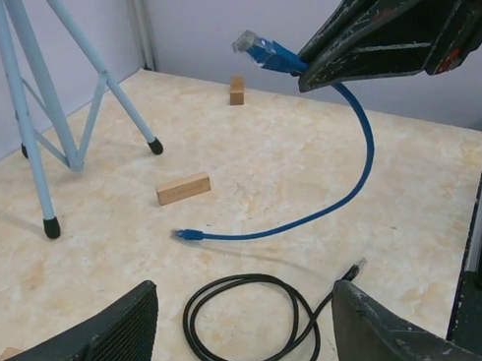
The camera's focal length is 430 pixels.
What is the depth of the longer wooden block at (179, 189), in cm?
60.8
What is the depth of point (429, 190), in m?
0.584
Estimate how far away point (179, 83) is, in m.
0.875
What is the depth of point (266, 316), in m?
0.450
